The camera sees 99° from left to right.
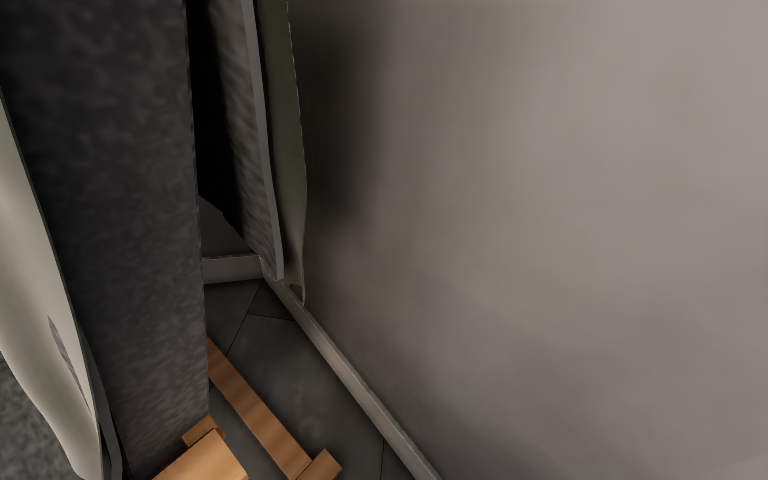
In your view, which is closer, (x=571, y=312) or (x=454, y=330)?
(x=571, y=312)

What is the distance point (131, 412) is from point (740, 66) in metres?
0.442

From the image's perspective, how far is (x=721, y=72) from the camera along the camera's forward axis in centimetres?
16.8

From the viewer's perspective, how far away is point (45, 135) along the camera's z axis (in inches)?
5.45

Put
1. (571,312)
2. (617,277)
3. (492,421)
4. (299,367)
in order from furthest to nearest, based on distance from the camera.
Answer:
(299,367), (492,421), (571,312), (617,277)

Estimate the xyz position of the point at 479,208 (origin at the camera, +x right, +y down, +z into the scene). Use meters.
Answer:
(0.092, -0.030, 0.318)

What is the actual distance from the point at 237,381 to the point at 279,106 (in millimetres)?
818

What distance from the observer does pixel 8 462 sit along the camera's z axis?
413 mm

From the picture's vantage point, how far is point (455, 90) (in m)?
0.287

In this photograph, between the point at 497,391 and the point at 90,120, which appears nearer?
the point at 90,120

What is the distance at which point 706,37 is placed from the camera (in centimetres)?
16.7

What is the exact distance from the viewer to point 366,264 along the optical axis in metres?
0.537

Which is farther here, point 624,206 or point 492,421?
point 492,421

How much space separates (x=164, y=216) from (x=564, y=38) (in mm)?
272

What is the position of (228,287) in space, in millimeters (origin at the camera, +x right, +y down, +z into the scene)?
(-489, 149, 1041)

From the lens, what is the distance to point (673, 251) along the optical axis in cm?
21.4

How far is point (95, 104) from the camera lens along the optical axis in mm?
146

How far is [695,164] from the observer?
189 mm

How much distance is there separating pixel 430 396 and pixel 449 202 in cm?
36.3

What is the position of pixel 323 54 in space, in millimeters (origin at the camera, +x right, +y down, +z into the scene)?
(-74, -227, 406)

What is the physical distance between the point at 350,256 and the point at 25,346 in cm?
40.4

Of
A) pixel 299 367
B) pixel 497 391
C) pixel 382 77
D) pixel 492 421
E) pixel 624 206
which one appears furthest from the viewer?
pixel 299 367

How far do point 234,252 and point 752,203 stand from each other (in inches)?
41.08
